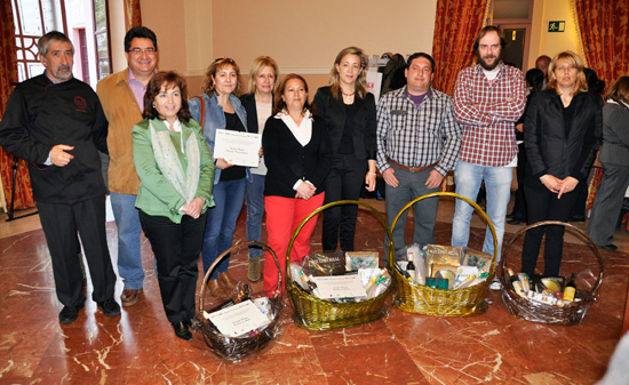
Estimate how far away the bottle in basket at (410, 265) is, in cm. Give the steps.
Edge pixels: (410, 251), (413, 280)
True size ≈ 17.1 cm
Apparent size = sqrt((413 - 410)^2 + (280 - 251)^2) = 29 px
Focal length ≈ 470 px
Depth = focal length * true size / apparent size = 470 * 17.1 / 29 = 277.1 cm
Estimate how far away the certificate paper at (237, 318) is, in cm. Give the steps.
Edge pixels: (204, 313), (270, 322)
True size ≈ 31.7 cm
Apparent size = sqrt((270 - 204)^2 + (322 - 313)^2) = 67 px
Depth = focal length * true size / apparent size = 470 * 31.7 / 67 = 222.4 cm
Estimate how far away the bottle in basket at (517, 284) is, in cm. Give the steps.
Edge pixels: (511, 268), (521, 296)
True size ≈ 17.5 cm
Apparent size = sqrt((521 - 511)^2 + (296 - 268)^2) = 30 px
Depth = focal length * true size / apparent size = 470 * 17.5 / 30 = 274.2 cm
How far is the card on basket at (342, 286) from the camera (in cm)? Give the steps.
Edge pixels: (316, 288), (363, 286)
True size ≈ 25.0 cm
Apparent size = sqrt((363 - 316)^2 + (288 - 286)^2) = 47 px
Depth = focal length * true size / apparent size = 470 * 25.0 / 47 = 250.0 cm
